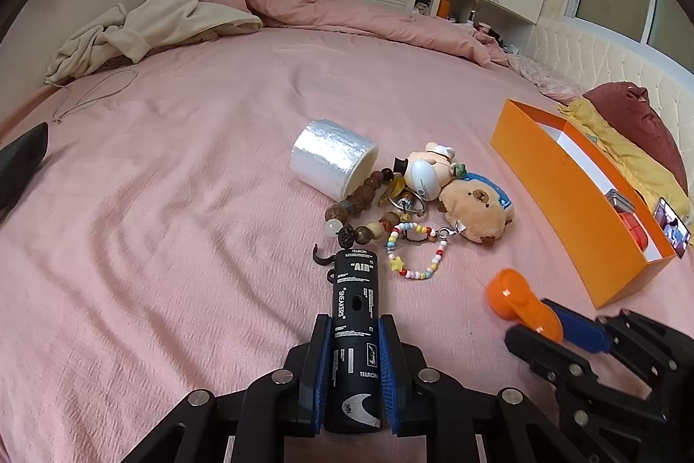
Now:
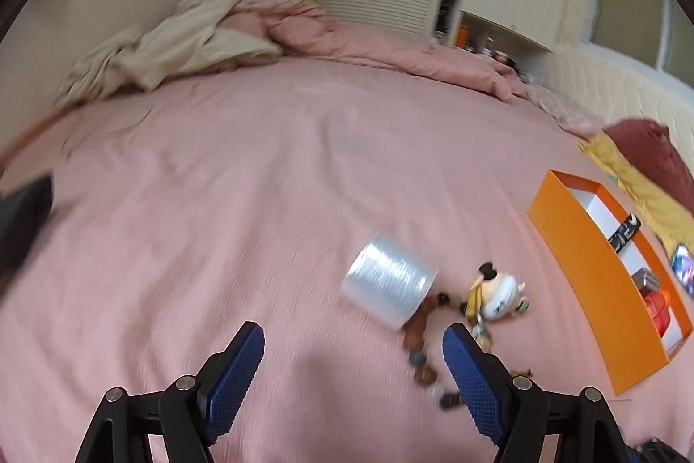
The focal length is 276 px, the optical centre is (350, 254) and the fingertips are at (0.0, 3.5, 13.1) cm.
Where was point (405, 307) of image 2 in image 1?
[343, 172]
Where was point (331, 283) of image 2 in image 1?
[285, 169]
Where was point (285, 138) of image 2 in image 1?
[258, 82]
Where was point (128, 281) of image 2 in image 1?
[110, 185]
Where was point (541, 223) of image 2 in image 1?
[502, 148]
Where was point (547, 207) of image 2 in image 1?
[507, 133]
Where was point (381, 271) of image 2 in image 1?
[321, 143]
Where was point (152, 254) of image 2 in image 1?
[132, 164]
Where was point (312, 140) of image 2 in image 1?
[283, 82]
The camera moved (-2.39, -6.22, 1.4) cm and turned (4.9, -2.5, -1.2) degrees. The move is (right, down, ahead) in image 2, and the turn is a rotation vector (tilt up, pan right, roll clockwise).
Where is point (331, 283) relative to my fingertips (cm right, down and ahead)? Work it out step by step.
Match in image 1: (285, 169)
Lens distortion: small
With the camera's turn undone = (285, 169) rotated by (-4.9, 2.5, 1.2) degrees = (300, 194)
Parallax in y = 194 − 283 = -89 px
Pixels from centre = 194 − 254 = -60 px
Depth = (focal length × move down − pixels from centre × move ahead) ÷ parallax = (276 × (-6.22) − (-60) × 1.4) ÷ (-89) = (-1716.72 − (-84)) ÷ (-89) = -1632.72 ÷ (-89) = 18.3 cm
Right of the camera = (x − centre x) × depth ÷ focal length = (331 − 350) × 18.3 ÷ 276 = -1.3 cm
Down from the camera = (y − centre y) × depth ÷ focal length = (283 − 254) × 18.3 ÷ 276 = 1.9 cm
From the fingertips = (right, down, depth) − fingertips = (-1.3, 1.9, 18.3) − (0.0, 3.5, 13.1) = (-1.3, -1.6, 5.2) cm
Would closing now pinch that exact spot? no
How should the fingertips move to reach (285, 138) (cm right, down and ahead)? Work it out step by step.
Match in image 1: (258, 82)
Lens distortion: too large to triangulate
Estimated depth ≈ 30.4 cm
Right of the camera ≈ -7.9 cm
Down from the camera ≈ -13.8 cm
From the fingertips = (right, down, depth) − fingertips = (-7.9, -13.8, 30.4) − (0.0, 3.5, 13.1) = (-7.9, -17.3, 17.3) cm
Would closing now pinch that exact spot? no
